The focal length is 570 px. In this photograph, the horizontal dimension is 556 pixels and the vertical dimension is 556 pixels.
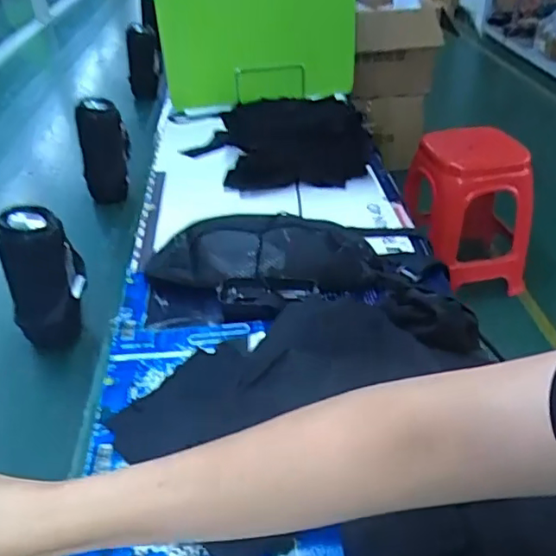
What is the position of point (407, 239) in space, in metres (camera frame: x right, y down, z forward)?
(0.170, -0.050, 0.746)

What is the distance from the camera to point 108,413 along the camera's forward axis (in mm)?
522

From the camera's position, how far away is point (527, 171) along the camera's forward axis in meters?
1.594

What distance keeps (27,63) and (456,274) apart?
4.051 ft

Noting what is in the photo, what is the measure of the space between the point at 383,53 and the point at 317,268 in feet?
5.528

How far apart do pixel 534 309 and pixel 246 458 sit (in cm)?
172.9

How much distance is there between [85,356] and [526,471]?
1.489 feet

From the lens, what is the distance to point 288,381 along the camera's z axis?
47.5 centimetres

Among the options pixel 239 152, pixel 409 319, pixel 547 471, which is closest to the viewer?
pixel 547 471

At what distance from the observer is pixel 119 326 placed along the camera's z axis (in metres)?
0.622

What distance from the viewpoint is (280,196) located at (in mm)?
886

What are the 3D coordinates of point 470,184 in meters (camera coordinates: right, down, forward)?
(0.543, -0.261, 1.602)

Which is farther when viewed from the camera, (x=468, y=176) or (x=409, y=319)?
(x=468, y=176)

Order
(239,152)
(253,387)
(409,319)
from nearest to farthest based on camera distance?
(253,387) < (409,319) < (239,152)

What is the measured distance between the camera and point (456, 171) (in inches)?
64.15

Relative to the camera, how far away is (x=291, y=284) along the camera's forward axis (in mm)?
655

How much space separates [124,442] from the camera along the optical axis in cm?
48.9

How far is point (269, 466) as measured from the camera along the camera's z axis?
322 mm

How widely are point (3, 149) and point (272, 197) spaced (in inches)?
19.71

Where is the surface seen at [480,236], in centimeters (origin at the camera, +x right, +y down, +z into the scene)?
(68.2, -13.7, 190.4)

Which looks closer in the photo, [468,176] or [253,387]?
[253,387]

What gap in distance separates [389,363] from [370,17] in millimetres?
1580
